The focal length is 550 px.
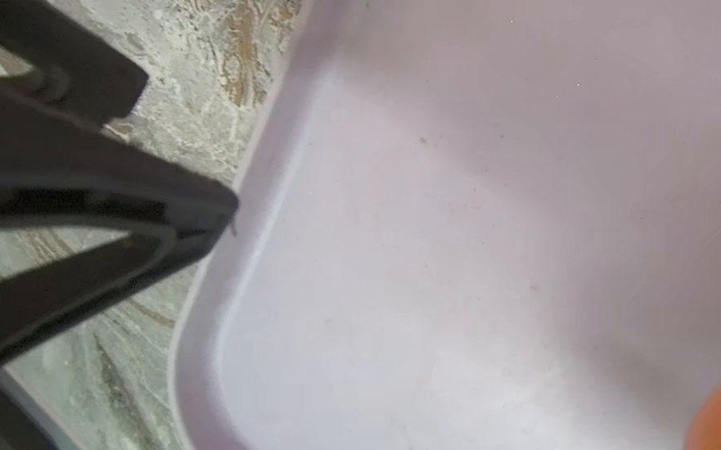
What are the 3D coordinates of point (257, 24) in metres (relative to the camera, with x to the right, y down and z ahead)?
(-0.031, -0.062, 0.196)

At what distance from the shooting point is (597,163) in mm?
135

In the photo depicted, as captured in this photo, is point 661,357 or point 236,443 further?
point 236,443

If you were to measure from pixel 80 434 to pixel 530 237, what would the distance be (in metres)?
0.193

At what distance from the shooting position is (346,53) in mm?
174

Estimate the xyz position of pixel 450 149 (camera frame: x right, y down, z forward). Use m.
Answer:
(0.026, -0.020, 0.157)

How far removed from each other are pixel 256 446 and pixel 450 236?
0.313ft

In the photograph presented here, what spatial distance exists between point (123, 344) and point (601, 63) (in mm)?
193

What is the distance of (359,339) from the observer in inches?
6.96

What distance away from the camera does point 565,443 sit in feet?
0.470

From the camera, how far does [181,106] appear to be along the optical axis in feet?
0.706

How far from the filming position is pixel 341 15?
0.562ft

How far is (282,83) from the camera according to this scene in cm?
17.2

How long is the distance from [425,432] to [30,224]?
4.69 inches

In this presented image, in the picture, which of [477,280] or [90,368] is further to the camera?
[90,368]

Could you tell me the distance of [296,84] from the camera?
0.578 ft

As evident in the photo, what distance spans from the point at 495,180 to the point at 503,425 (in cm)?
6.5

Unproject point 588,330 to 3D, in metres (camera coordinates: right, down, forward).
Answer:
(0.060, 0.026, 0.138)

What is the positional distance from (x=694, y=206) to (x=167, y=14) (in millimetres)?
185

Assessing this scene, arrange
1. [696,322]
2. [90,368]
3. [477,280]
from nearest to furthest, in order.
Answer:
[696,322] < [477,280] < [90,368]

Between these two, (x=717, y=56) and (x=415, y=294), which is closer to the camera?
(x=717, y=56)

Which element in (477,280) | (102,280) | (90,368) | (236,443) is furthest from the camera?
(90,368)

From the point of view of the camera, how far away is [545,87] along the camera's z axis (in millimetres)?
141
